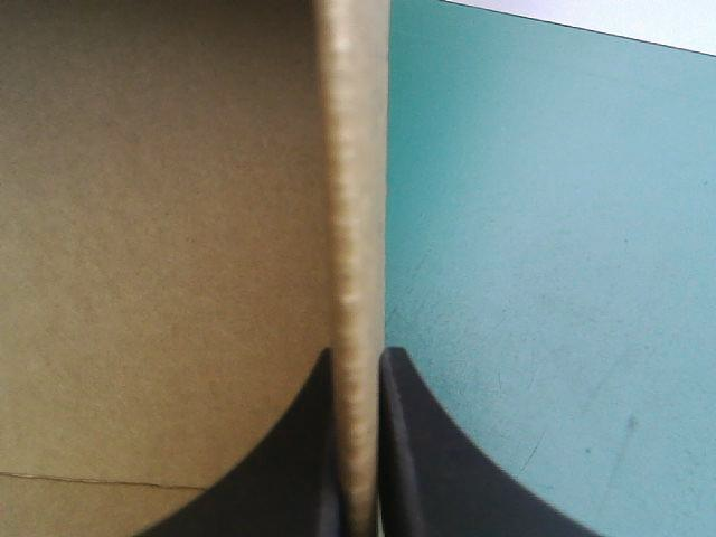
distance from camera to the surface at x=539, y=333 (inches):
17.4
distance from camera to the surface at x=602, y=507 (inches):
15.2
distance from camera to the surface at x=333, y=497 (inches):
2.7
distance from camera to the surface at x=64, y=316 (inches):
7.3
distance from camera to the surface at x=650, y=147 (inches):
19.5
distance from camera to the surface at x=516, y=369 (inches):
17.1
